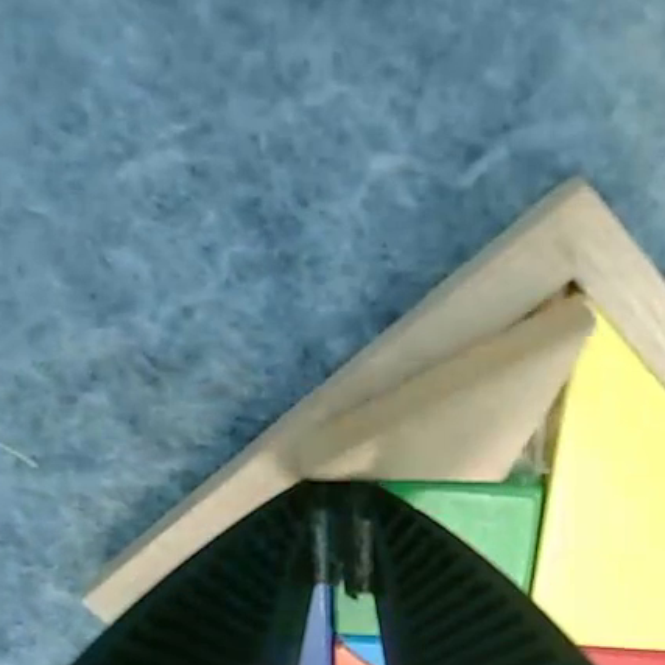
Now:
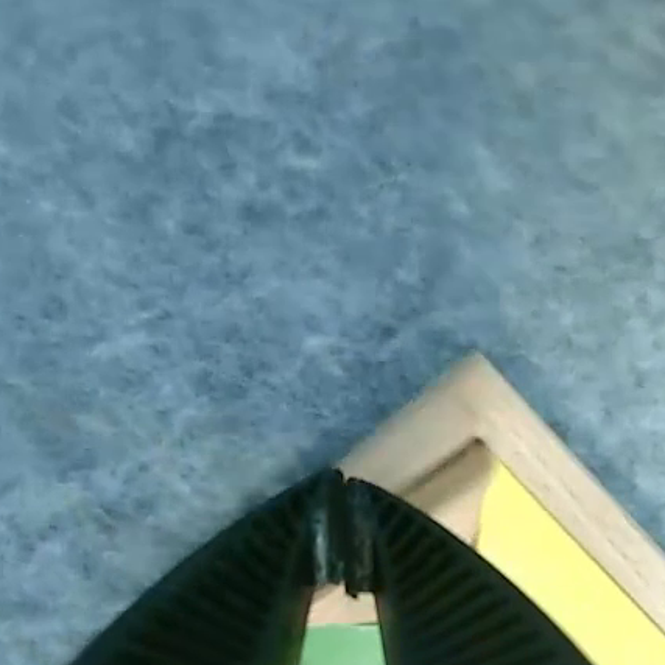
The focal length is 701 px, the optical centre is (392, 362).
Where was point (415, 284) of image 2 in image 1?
[507, 89]
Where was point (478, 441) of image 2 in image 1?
[576, 287]
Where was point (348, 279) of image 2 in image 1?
[424, 83]
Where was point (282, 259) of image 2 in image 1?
[344, 56]
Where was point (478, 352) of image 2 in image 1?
[583, 180]
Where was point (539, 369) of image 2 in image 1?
[655, 203]
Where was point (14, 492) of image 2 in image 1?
[51, 337]
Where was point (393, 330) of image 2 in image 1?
[478, 150]
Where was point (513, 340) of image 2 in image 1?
[626, 165]
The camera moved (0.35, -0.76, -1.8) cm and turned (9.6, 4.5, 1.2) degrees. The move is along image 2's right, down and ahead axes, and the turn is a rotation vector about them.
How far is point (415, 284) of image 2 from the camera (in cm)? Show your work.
Match in image 1: (507, 89)
Lens distortion: small
Without the rotation = (507, 89) rotated by (-9.6, -4.5, -1.2) degrees = (443, 217)
Disparity in y = 217 - 284 = -67 px
Pixels from centre = 217 - 362 = -145 px
Depth = (focal length · move down - pixels from centre · move ahead) / disparity = (701 · (-0.76) - (-145) · (-1.8)) / (-67) = (-532.76 - 261) / (-67) = -793.76 / (-67) = 11.8 cm
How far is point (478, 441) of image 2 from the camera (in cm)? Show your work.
Match in image 1: (576, 287)
Lens distortion: small
Without the rotation = (576, 287) rotated by (-9.6, -4.5, -1.2) degrees = (517, 402)
Disparity in x = 517 - 478 = 39 px
Pixels from centre = 517 - 392 = 125 px
Depth = (focal length · move right - pixels from centre · move ahead) / disparity = (701 · 0.35 - 125 · (-1.8)) / 39 = (245.35 - (-225)) / 39 = 470.35 / 39 = 12.1 cm
